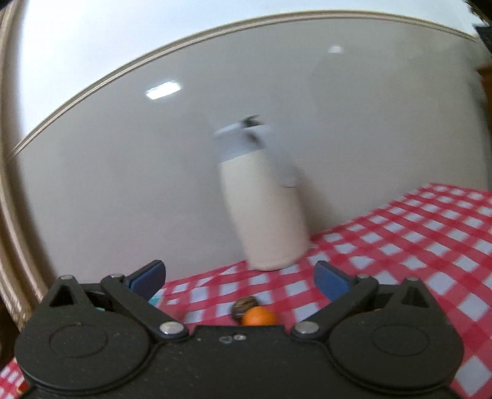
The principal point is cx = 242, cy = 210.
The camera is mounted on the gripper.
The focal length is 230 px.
Roughly where is the cream thermos jug relative to the camera, in inches? Use x right, y down, z forward for the axes and give x, y, z.
(1.7, 0.2, 14.8)
